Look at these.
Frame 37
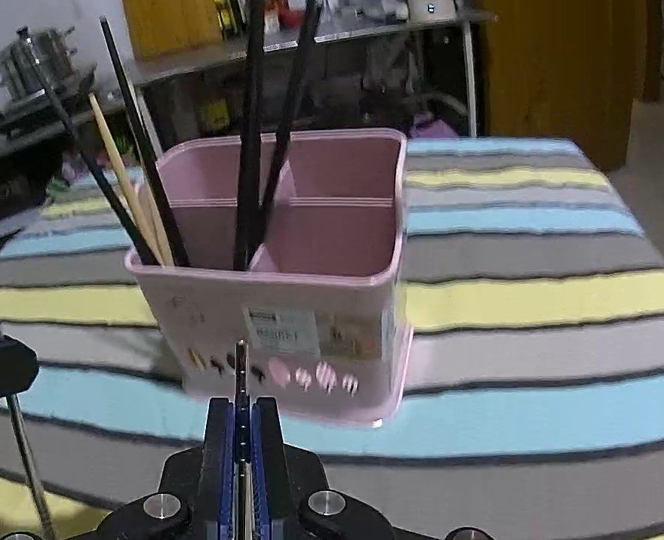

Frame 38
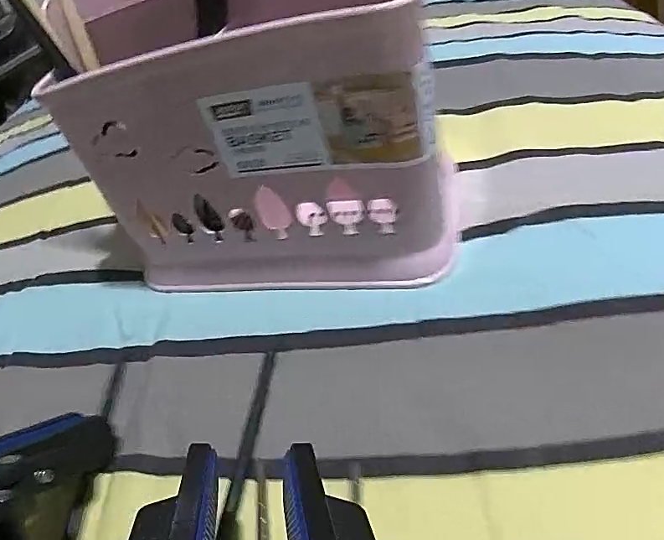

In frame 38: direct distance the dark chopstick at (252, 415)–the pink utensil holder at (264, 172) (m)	0.09
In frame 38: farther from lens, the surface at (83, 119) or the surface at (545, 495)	surface at (83, 119)
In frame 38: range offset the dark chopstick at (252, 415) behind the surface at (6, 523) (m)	0.08
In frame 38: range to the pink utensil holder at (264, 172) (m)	0.18
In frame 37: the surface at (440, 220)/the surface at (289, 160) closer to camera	surface at (289, 160)
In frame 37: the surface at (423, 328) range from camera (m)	0.32
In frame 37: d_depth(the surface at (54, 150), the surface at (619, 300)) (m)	0.95
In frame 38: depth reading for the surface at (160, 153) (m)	0.18
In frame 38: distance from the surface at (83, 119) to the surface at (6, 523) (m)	0.14
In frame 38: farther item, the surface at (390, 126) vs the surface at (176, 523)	surface at (390, 126)
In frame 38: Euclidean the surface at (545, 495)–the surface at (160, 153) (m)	0.17
